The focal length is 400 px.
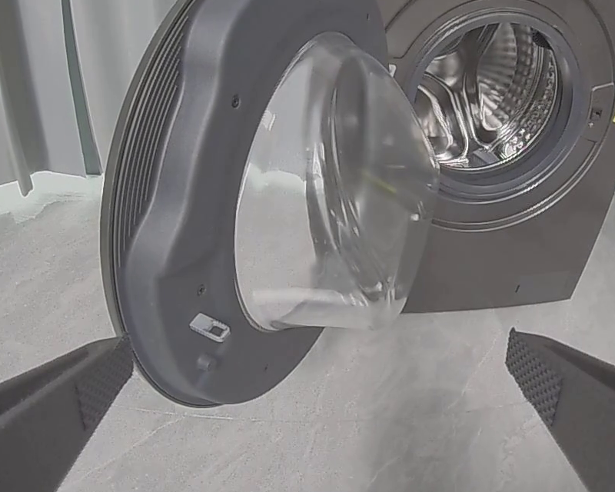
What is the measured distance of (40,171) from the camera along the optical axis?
1.234 metres

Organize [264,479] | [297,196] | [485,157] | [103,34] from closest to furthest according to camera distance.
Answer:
[297,196] → [264,479] → [485,157] → [103,34]

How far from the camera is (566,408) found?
8.2 cm

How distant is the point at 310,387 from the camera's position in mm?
747

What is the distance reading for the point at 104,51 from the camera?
3.231 feet

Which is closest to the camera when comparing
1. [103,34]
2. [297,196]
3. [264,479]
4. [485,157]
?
[297,196]

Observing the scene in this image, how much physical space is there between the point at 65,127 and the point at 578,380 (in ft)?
4.592

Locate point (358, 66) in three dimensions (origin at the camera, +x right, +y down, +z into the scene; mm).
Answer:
(47, -161, 333)

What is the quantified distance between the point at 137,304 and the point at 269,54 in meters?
0.177

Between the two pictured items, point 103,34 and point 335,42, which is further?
point 103,34

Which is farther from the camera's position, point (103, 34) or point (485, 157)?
point (103, 34)

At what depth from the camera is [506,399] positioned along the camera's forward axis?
704mm

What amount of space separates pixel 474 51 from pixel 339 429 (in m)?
0.810

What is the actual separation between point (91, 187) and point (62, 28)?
546 millimetres

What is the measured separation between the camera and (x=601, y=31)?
0.481 meters

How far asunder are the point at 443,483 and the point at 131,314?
23.28 inches

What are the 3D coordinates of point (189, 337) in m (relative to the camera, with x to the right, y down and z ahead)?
(-0.077, 0.062, 0.262)

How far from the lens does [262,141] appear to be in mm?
262

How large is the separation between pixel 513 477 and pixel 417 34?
72.1cm

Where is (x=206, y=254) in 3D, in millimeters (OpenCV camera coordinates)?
(-64, 7, 252)

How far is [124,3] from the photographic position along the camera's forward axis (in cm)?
90.5

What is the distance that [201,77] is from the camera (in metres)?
0.207

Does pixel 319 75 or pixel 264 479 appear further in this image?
pixel 264 479
